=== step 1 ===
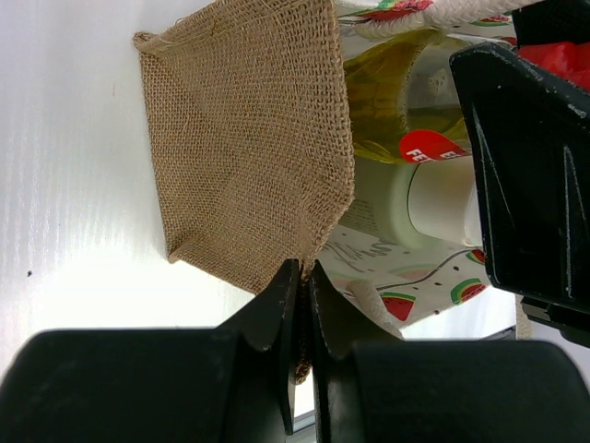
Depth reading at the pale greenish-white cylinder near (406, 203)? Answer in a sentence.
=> The distance from the camera to the pale greenish-white cylinder near (406, 203) is 19.2 centimeters.
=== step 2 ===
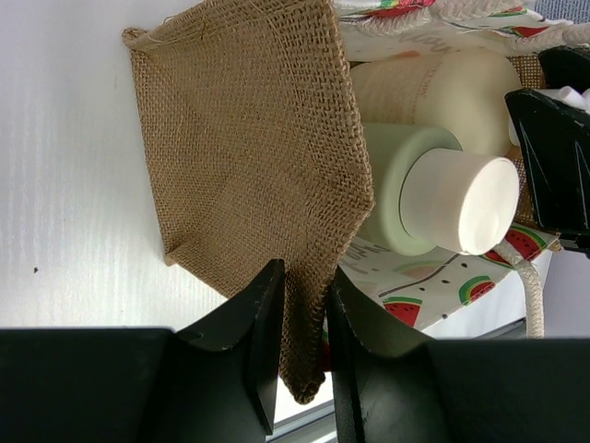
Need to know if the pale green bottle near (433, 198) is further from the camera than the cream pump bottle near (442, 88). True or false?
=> False
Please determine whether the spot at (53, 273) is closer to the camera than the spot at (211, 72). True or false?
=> False
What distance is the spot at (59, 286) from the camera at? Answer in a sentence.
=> The z-distance from the camera to the spot at (59, 286) is 20.2 centimeters.
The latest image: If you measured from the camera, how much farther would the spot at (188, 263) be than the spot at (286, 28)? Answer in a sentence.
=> The depth of the spot at (188, 263) minus the depth of the spot at (286, 28) comes out to 9.4 centimeters.
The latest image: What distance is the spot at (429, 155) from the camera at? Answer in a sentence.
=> From the lens, the spot at (429, 155) is about 16.8 centimeters away.
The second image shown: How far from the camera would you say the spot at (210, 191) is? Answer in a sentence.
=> The range from the camera to the spot at (210, 191) is 18.5 centimeters.
